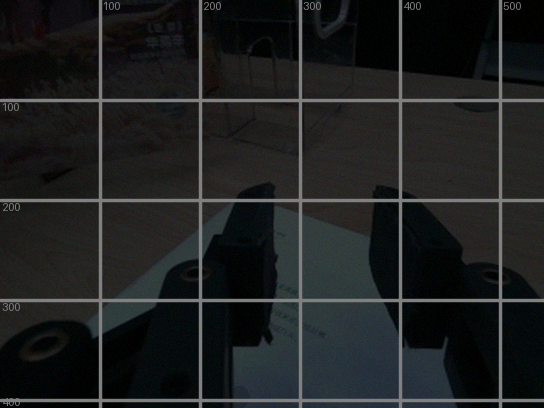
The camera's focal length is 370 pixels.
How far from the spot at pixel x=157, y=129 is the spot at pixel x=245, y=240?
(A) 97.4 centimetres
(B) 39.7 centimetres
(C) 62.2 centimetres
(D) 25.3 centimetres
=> (D) 25.3 centimetres
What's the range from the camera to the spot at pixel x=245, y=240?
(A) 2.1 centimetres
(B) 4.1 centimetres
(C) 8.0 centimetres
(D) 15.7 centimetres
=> (C) 8.0 centimetres
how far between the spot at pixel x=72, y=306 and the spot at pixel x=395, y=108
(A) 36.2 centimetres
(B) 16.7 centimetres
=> (A) 36.2 centimetres
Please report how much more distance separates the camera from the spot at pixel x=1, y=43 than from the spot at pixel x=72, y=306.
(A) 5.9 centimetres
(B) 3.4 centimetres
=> (B) 3.4 centimetres
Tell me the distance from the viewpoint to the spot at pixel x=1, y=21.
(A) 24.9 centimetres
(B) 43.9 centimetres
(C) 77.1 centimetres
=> (A) 24.9 centimetres
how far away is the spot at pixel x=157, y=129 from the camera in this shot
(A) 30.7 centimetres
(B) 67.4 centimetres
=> (A) 30.7 centimetres
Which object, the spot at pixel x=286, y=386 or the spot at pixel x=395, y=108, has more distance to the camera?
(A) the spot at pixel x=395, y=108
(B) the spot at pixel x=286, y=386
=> (A) the spot at pixel x=395, y=108
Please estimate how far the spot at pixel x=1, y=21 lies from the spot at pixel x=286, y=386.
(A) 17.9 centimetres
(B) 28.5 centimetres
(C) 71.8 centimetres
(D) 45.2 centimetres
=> (B) 28.5 centimetres
